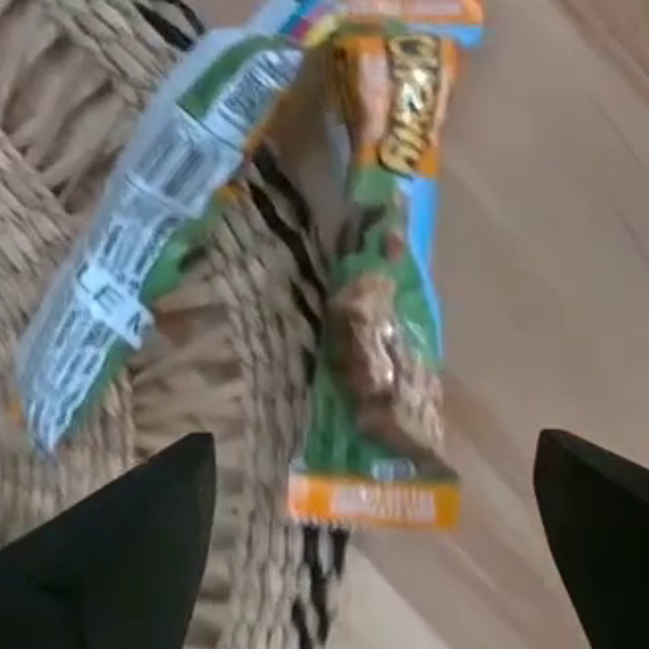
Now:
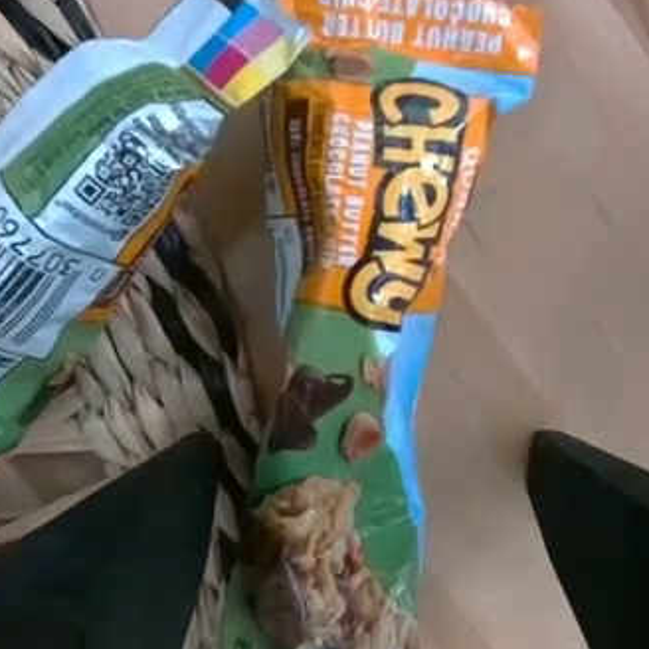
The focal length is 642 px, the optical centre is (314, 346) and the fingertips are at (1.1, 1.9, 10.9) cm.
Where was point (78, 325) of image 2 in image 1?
[216, 198]
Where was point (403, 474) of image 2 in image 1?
[424, 281]
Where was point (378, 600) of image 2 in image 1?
[413, 363]
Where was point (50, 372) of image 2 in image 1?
[197, 234]
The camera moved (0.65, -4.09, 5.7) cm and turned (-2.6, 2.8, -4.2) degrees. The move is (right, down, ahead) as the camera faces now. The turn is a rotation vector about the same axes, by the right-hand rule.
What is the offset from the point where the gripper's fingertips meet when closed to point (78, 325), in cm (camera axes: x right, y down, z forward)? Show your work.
In image 1: (216, 198)
Lens distortion: small
Without the rotation = (216, 198) rotated by (2.6, -2.8, 4.2) degrees = (195, 157)
Parallax in y = 157 - 325 = -168 px
Pixels from centre = 157 - 346 = -189 px
Depth = (focal length * move down - pixels from centre * move ahead) / parallax = (642 * (-4.09) - (-189) * 5.7) / (-168) = (-2625.78 - (-1077.3)) / (-168) = -1548.48 / (-168) = 9.2 cm
Right of the camera = (x - centre x) * depth / focal length = (78 - 314) * 9.2 / 642 = -3.4 cm
Down from the camera = (y - centre y) * depth / focal length = (325 - 346) * 9.2 / 642 = -0.3 cm
From the fingertips = (right, down, depth) - fingertips = (-3.4, -0.3, 9.2) - (1.1, 1.9, 10.9) = (-4.5, -2.2, -1.7) cm
Would the fingertips close on that exact spot? no
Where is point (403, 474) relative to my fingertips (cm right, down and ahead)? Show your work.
In image 1: (424, 281)
Lens distortion: small
Without the rotation = (424, 281) rotated by (2.6, -2.8, 4.2) degrees = (398, 259)
Parallax in y = 259 - 474 = -215 px
Pixels from centre = 259 - 346 = -87 px
Depth = (focal length * move down - pixels from centre * move ahead) / parallax = (642 * (-4.09) - (-87) * 5.7) / (-215) = (-2625.78 - (-495.9)) / (-215) = -2129.88 / (-215) = 9.9 cm
Right of the camera = (x - centre x) * depth / focal length = (403 - 314) * 9.9 / 642 = 1.4 cm
Down from the camera = (y - centre y) * depth / focal length = (474 - 346) * 9.9 / 642 = 2.0 cm
From the fingertips = (right, down, depth) - fingertips = (1.4, 2.0, 9.9) - (1.1, 1.9, 10.9) = (0.3, 0.1, -1.0) cm
Would the fingertips close on that exact spot? yes
